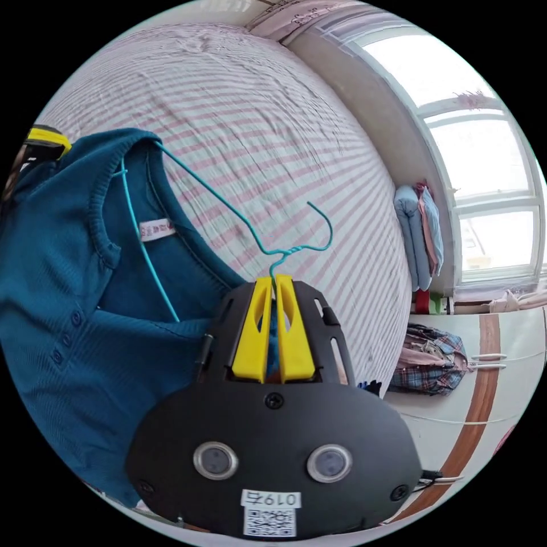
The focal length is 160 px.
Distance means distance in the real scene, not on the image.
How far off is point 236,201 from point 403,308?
77.3cm

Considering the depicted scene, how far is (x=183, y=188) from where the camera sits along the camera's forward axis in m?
0.149

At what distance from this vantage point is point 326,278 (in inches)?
10.70

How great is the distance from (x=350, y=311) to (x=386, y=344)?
306 millimetres

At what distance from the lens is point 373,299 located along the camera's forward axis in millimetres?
383

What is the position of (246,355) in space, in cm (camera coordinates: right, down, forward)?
(-1.3, 3.4, 6.5)

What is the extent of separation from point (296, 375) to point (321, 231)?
0.258m

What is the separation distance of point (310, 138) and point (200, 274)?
0.383 meters

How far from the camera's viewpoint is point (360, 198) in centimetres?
38.6

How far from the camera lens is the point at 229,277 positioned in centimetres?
16.8

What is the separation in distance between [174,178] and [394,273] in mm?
665

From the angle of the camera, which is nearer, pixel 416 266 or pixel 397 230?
pixel 397 230

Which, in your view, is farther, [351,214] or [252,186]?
[351,214]

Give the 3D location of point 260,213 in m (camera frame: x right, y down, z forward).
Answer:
(-0.020, -0.086, 0.204)

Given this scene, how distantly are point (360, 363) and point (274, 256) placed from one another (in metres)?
0.353

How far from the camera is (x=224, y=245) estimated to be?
0.574 feet

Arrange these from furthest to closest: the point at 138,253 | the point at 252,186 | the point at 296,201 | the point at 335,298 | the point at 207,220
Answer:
1. the point at 335,298
2. the point at 296,201
3. the point at 252,186
4. the point at 207,220
5. the point at 138,253

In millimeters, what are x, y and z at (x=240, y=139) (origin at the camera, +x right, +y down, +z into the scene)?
(-54, -213, 190)

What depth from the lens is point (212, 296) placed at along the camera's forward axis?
6.38 inches

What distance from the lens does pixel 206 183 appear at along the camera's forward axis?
0.522 ft

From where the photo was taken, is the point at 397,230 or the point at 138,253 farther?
the point at 397,230

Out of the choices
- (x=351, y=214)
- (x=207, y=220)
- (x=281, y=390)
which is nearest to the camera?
(x=281, y=390)

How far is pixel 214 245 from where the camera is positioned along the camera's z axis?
0.553ft
